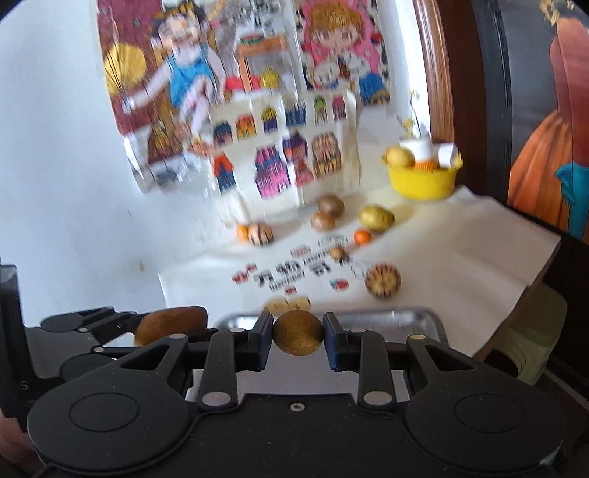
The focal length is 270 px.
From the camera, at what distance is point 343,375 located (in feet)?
0.970

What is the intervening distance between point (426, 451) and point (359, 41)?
75.2 cm

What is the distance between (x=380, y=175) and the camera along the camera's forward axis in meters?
0.721

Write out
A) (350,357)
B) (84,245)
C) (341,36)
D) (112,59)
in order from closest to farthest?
(350,357)
(112,59)
(84,245)
(341,36)

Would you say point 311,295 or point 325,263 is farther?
point 325,263

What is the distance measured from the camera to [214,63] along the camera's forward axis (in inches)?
16.68

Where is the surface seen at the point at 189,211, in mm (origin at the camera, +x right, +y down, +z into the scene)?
(-225, -88, 539)

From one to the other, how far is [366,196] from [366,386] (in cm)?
67.9

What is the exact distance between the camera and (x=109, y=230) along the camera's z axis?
18.50 inches

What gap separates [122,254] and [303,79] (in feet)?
1.791

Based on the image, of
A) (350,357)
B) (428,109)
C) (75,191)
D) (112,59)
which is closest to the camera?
(350,357)

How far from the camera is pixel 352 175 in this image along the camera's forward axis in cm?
67.9

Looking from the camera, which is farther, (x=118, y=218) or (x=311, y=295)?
(x=118, y=218)

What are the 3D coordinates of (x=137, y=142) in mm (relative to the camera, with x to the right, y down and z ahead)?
(-299, -208, 423)

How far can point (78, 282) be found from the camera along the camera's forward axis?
1.545 feet

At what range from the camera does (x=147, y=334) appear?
18.9 centimetres

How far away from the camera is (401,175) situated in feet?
1.950

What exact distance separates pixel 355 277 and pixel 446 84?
0.561 m

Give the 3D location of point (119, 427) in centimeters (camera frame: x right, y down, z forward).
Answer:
(-3.6, 3.6, 3.9)

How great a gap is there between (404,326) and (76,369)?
0.349 meters

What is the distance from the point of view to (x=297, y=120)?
1.807 feet

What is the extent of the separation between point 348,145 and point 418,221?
25.3cm

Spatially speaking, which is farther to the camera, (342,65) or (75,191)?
(342,65)
